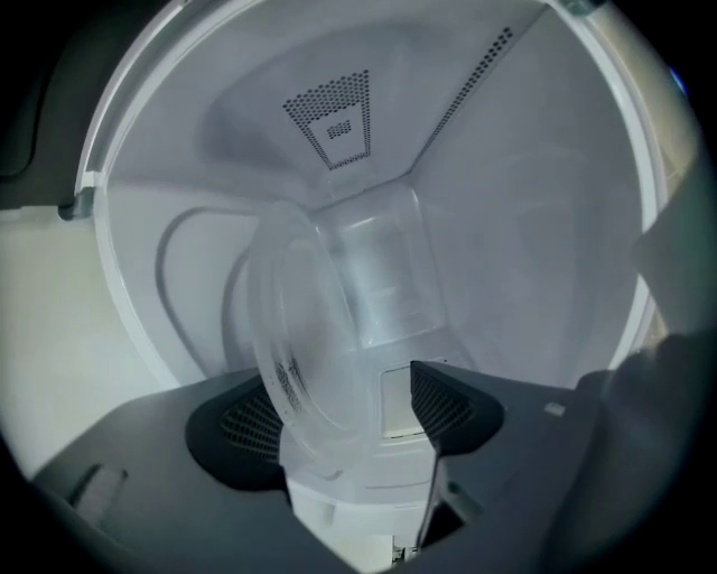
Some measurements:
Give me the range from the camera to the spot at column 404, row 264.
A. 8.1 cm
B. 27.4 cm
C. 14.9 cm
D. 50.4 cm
B
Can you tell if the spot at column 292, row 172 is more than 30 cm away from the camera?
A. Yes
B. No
B
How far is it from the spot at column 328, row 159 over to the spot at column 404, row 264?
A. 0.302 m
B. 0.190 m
B
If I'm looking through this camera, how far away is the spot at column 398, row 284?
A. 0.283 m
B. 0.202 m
A
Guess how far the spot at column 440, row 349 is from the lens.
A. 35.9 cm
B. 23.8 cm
B
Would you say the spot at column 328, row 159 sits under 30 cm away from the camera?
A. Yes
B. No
A
